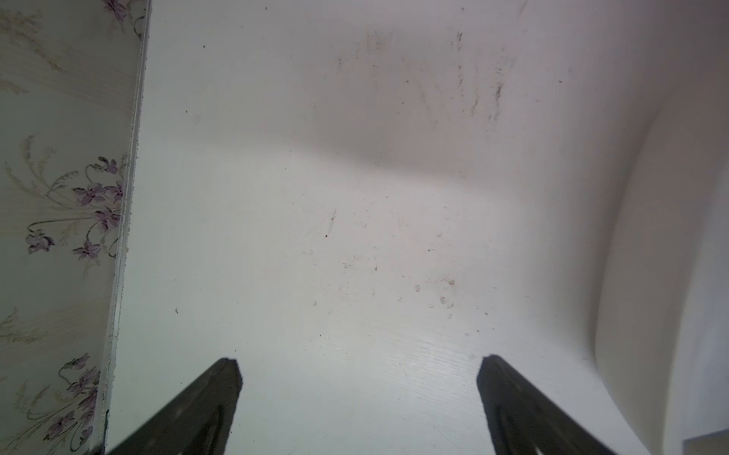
Operator: ok so the point at [546, 47] and the point at [73, 206], which one is further away from the camera in this shot
Tell me briefly.
Robot: The point at [73, 206], I'd say.
Operator: How far off is the point at [446, 423] from whoever took this picture, in millimeters? Tell me briefly.
Robot: The depth is 214 mm.
Operator: Give me the depth of the point at [169, 188]. (Unit: millimeters) Tell me briefly.
Robot: 229 mm or so.
Operator: The point at [190, 242] is how far from the camera, in millimeters? Tell me briefly.
Robot: I'd say 230 mm.
